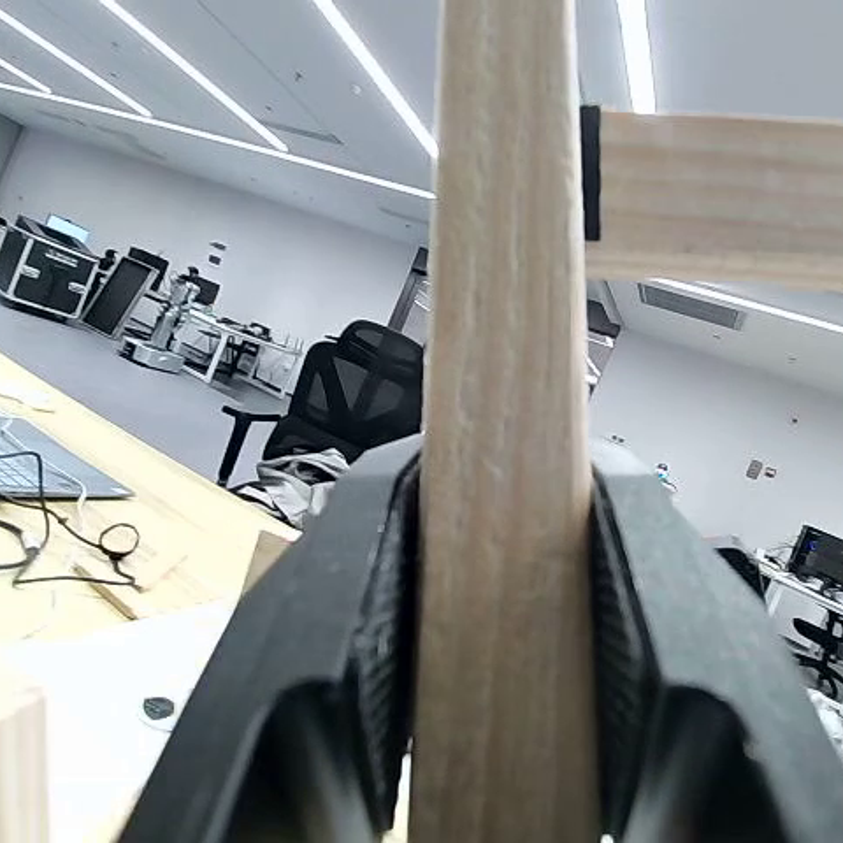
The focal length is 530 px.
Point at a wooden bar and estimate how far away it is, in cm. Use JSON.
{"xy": [506, 754], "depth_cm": 6.5}
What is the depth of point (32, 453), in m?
0.863
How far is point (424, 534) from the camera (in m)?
0.070
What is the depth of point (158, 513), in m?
0.856
